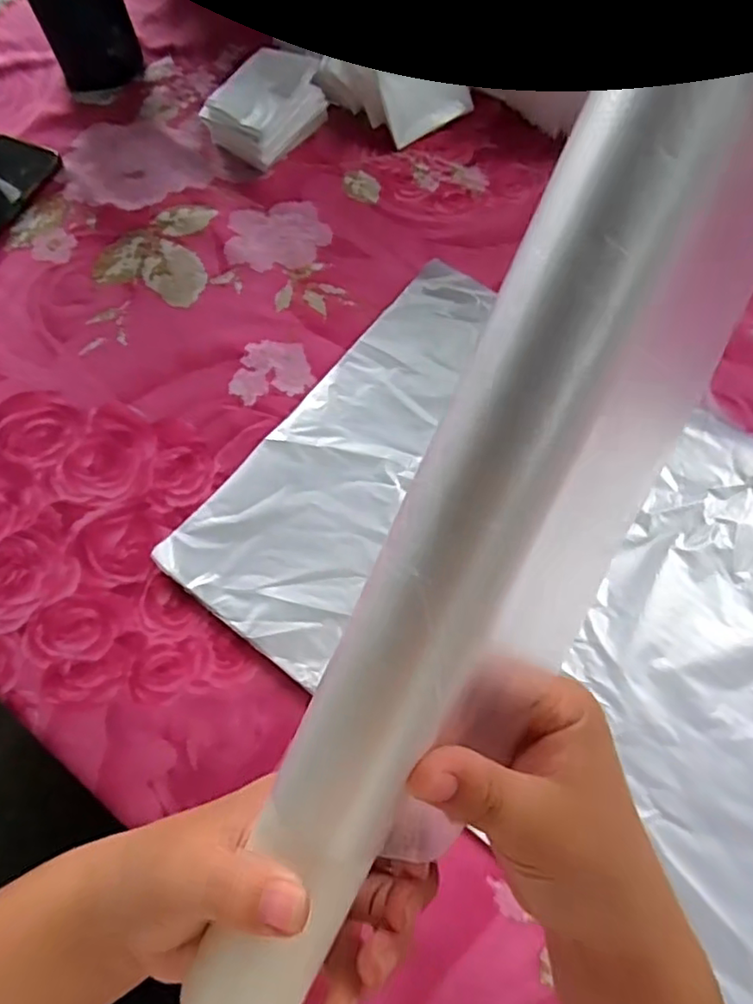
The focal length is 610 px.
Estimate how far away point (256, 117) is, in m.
0.500
